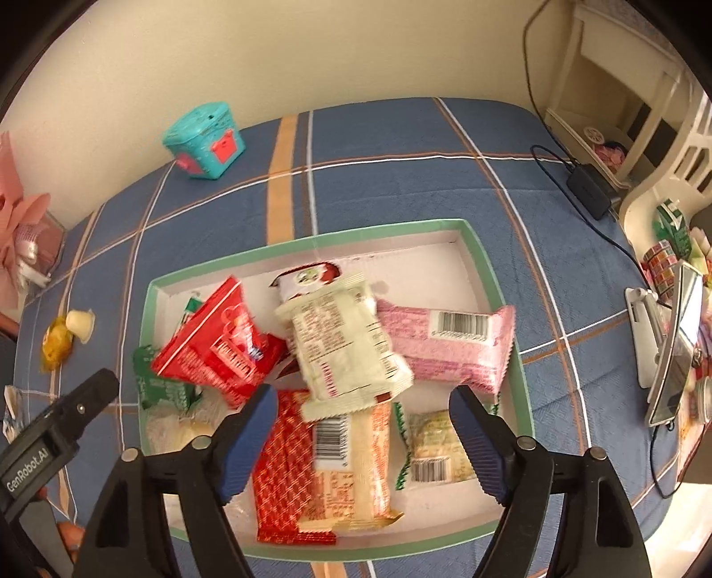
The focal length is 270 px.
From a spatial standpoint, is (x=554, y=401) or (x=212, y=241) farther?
(x=212, y=241)

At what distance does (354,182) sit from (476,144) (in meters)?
0.173

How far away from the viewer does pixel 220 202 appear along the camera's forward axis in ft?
0.862

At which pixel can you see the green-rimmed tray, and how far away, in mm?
[481, 269], 192 mm

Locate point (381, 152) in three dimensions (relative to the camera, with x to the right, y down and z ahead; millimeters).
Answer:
(23, -181, 269)

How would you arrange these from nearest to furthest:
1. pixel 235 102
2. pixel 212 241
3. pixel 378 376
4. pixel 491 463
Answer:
pixel 491 463 → pixel 378 376 → pixel 212 241 → pixel 235 102

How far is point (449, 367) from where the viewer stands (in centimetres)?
15.3

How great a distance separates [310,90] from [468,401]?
0.450 metres

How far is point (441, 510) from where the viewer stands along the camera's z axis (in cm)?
15.3

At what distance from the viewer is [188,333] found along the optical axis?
0.135 metres

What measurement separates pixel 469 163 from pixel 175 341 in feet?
1.058

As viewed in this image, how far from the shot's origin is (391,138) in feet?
0.919

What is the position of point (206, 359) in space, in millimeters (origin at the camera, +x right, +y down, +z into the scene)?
(-87, 26, 136)

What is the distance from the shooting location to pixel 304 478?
0.518ft

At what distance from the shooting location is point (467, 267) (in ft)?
0.692

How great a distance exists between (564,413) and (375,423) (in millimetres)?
159

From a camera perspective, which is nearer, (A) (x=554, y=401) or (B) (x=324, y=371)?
(B) (x=324, y=371)

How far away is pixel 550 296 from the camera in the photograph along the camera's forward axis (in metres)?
0.202
